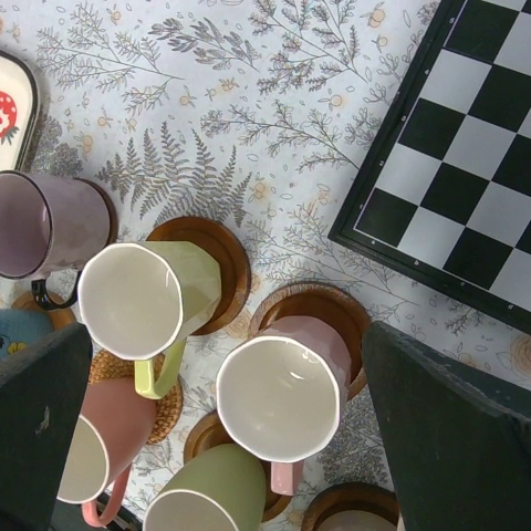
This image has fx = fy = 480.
Left or right: where is the pink cup located at column 284, row 373 relative to the jaws?
Compared with the jaws, the pink cup located at column 284, row 373 is off to the right.
does the green cup located at column 216, row 498 fall within 40 cm of gripper tips
Return a boolean.
True
How long is a straight line from the fingertips to the woven coaster located at column 112, row 370?
From the fingertips, the distance to the woven coaster located at column 112, row 370 comes to 36.0 cm.
